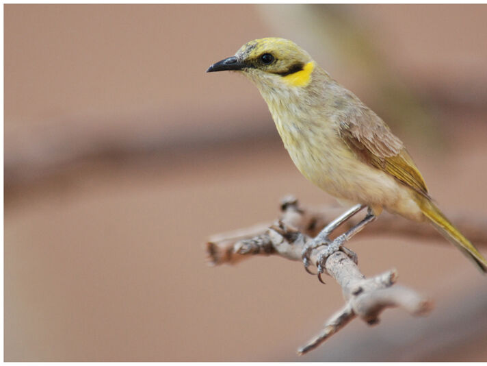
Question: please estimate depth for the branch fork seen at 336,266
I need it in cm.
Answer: Somewhere near 35.1 centimeters.

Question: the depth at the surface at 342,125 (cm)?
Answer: 39.1 centimeters.

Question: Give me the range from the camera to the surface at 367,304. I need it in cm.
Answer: Its depth is about 28.6 centimeters.

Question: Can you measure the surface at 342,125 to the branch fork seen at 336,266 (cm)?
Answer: approx 6.8 centimeters

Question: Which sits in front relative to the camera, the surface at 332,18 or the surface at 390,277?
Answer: The surface at 390,277.

